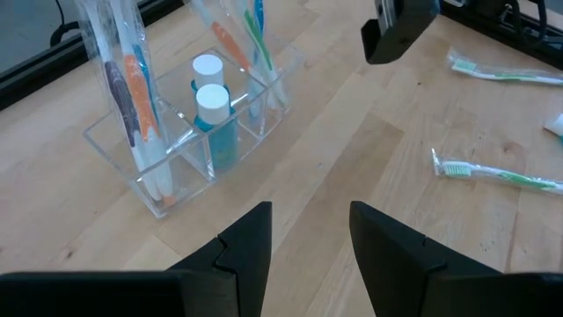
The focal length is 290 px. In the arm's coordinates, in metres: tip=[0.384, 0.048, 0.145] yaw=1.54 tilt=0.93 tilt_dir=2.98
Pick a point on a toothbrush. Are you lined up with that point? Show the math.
Toothbrush: pixel (116, 80)
Going straight down, the gripper lands at: (266, 282)
Offset right in the image: about -0.114 m
Offset up in the image: about 0.104 m
Image right, in the arm's axes = (cos(yaw), sin(yaw)) = (cos(1.54), sin(1.54)) = (0.031, 1.000)
Image up, in the arm's axes = (-sin(yaw), cos(yaw)) = (-1.000, 0.031)
Move = offset right * image right + offset up * image up = -0.114 * (0.031, 1.000) + 0.104 * (-1.000, 0.031) = (-0.108, -0.111) m
Goal = tip + move = (0.384, 0.048) + (-0.108, -0.111) = (0.276, -0.063) m
Distance to move = sqrt((-0.108)^2 + (-0.111)^2) = 0.155 m
Lined up (within 0.02 m)? 0.155 >= 0.02, so no
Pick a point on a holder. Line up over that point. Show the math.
Holder: pixel (194, 144)
Going straight down, the gripper lands at: (266, 282)
Offset right in the image: about -0.063 m
Offset up in the image: about 0.081 m
Image right, in the arm's axes = (cos(yaw), sin(yaw)) = (cos(1.54), sin(1.54)) = (0.031, 1.000)
Image up, in the arm's axes = (-sin(yaw), cos(yaw)) = (-1.000, 0.031)
Move = offset right * image right + offset up * image up = -0.063 * (0.031, 1.000) + 0.081 * (-1.000, 0.031) = (-0.083, -0.060) m
Goal = tip + move = (0.384, 0.048) + (-0.083, -0.060) = (0.301, -0.012) m
Distance to move = sqrt((-0.083)^2 + (-0.060)^2) = 0.102 m
Lined up already (within 0.02 m)? 0.102 >= 0.02, so no
